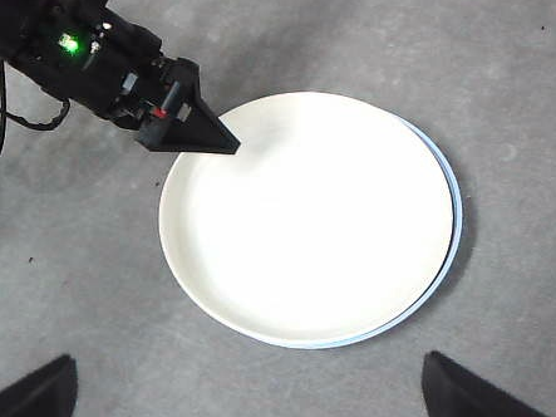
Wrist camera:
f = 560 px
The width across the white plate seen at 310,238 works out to twenty-two centimetres.
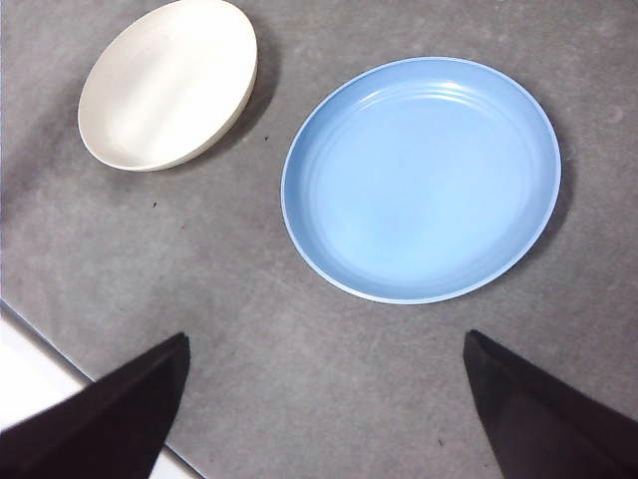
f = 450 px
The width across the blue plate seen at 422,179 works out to twenty centimetres.
